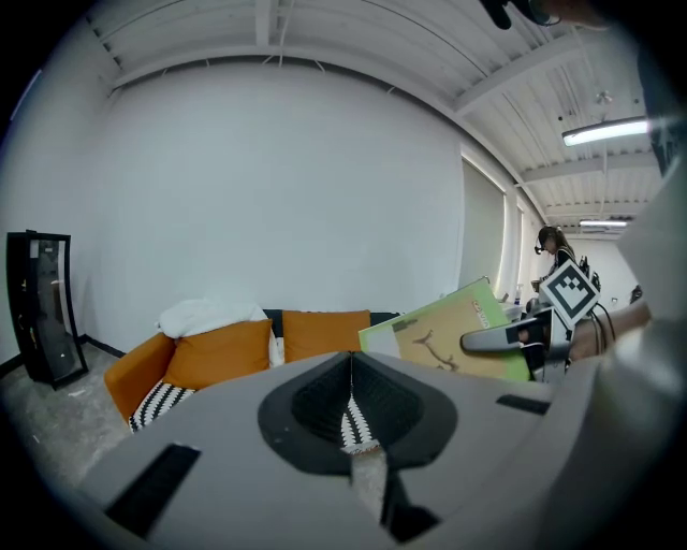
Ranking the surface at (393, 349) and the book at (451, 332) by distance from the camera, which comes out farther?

Probably the surface at (393, 349).

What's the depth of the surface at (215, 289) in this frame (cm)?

Maybe 84 centimeters.

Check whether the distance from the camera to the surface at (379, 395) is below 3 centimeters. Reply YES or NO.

NO

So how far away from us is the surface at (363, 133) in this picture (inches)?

Its depth is about 40 inches.

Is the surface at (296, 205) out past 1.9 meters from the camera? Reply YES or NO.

NO

